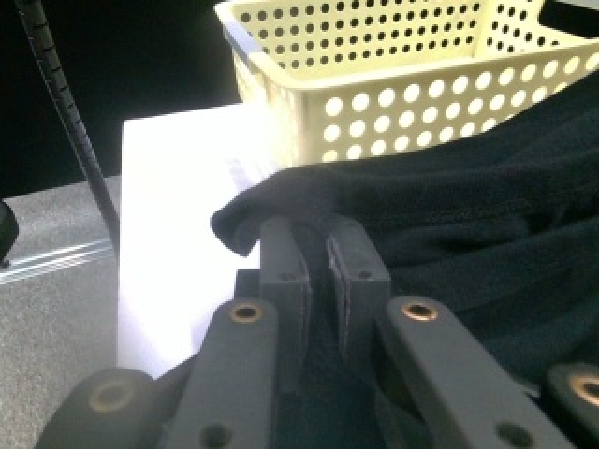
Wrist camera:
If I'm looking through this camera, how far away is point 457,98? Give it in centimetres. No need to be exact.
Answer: 24 centimeters
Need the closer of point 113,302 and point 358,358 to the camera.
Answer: point 358,358
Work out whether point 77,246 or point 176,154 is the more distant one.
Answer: point 77,246
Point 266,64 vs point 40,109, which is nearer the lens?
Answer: point 266,64
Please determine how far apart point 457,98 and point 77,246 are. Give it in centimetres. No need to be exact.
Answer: 128 centimeters
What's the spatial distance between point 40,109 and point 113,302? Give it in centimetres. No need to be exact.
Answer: 57 centimeters
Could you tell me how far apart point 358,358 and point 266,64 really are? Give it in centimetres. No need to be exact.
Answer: 19 centimeters
